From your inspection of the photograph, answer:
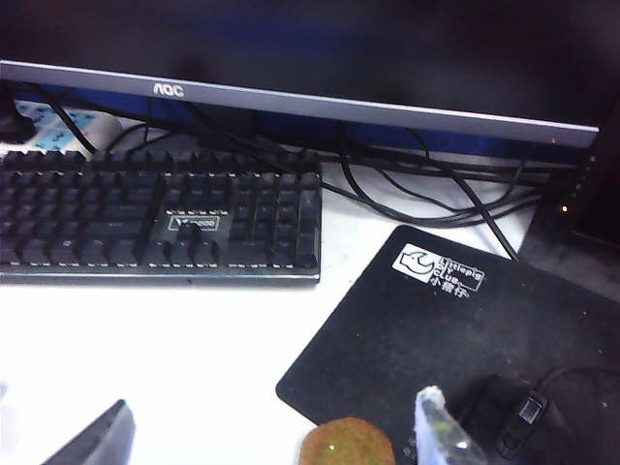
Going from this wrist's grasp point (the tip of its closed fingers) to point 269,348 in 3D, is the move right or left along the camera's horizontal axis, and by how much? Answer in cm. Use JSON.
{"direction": "left", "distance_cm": 2.7}

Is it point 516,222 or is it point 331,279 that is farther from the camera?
point 516,222

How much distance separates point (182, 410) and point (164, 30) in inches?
10.53

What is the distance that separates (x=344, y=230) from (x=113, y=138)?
288 millimetres

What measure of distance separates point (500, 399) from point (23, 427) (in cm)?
31.8

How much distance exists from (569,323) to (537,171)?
0.624ft

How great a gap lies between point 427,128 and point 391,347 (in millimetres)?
169

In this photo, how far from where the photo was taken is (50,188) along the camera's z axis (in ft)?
1.305

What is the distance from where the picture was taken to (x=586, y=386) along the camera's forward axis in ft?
1.054

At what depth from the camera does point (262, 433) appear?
0.976 ft

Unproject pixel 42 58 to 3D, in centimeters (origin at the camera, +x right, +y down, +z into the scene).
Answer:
(-21.5, -13.6, 34.8)

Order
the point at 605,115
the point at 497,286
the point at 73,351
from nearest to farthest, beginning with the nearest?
the point at 605,115 < the point at 73,351 < the point at 497,286

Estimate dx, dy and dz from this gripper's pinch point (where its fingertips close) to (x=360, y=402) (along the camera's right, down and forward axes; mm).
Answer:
(41, 84, 216)

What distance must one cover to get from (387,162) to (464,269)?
0.157 m

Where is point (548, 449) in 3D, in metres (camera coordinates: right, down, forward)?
(0.138, 0.129, 0.261)

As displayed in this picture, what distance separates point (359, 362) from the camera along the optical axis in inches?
13.10

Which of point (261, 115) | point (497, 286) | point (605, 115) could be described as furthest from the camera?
point (261, 115)

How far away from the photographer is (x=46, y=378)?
0.322 metres

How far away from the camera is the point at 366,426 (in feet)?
0.849

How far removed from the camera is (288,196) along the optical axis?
0.389 metres

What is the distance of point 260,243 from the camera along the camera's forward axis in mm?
357

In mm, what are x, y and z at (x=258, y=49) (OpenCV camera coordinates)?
(-40, -128, 311)

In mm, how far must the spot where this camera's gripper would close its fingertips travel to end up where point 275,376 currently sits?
241

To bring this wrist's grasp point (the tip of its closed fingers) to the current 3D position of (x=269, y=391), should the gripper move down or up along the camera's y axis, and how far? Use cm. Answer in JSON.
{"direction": "down", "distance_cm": 7.9}

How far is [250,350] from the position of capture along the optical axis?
340mm

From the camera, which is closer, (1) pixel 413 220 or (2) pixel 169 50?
(2) pixel 169 50

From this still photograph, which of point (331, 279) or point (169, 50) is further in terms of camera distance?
point (331, 279)
